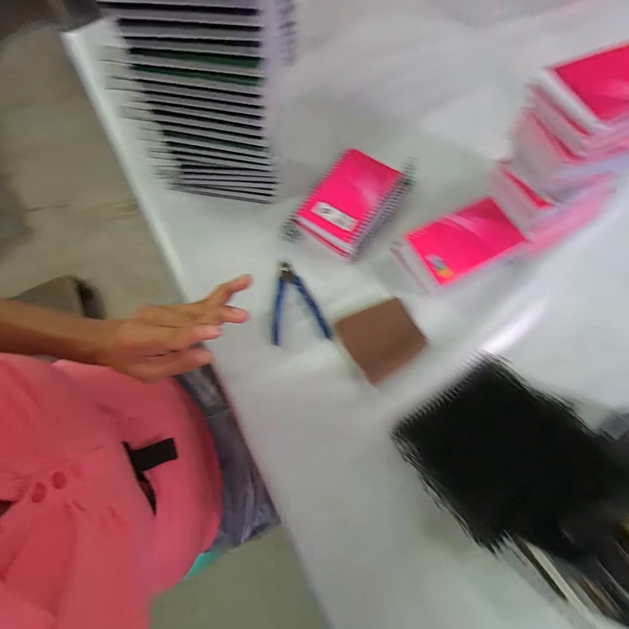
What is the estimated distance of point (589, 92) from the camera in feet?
0.940

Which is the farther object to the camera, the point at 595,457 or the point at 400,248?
the point at 400,248

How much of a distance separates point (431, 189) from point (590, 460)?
1.217ft

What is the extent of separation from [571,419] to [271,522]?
42.0cm

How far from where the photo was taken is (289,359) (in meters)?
0.386

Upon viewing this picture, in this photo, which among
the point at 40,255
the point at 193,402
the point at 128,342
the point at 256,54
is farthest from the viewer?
the point at 40,255

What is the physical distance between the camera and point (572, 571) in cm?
26.5

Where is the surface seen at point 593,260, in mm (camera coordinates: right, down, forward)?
(422, -81, 477)

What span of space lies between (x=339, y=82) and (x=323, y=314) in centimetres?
40.6

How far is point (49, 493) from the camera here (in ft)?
0.673

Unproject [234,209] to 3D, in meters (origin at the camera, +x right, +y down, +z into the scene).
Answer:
(-0.117, -0.153, 0.462)

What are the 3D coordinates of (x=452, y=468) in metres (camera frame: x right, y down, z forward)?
(0.144, 0.161, 0.330)

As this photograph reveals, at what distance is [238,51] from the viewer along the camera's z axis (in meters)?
0.280

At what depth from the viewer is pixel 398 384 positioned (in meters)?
0.371

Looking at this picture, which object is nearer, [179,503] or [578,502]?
[578,502]

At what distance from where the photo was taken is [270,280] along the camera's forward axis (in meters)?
0.421

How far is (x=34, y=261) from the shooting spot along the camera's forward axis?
4.733 feet

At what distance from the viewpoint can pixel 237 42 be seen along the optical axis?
0.275m

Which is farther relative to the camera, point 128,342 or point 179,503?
point 179,503

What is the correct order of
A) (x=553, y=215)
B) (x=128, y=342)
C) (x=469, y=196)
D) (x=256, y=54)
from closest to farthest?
(x=128, y=342) → (x=256, y=54) → (x=553, y=215) → (x=469, y=196)

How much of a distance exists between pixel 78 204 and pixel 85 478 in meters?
1.814

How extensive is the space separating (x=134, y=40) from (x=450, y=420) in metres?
0.480

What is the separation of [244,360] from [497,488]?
0.297 meters
